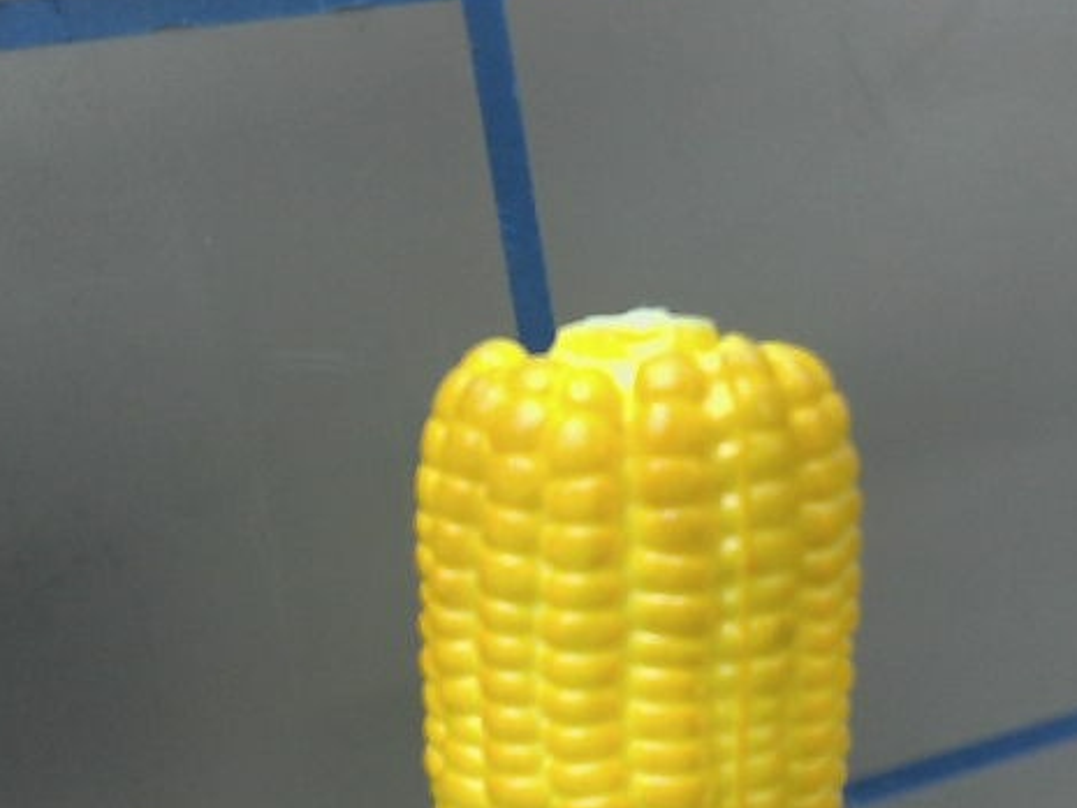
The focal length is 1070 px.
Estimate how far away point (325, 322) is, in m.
0.253
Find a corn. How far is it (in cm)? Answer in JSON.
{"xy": [640, 496], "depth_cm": 10.7}
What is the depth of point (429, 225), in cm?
25.5
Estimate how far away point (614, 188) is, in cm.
26.5
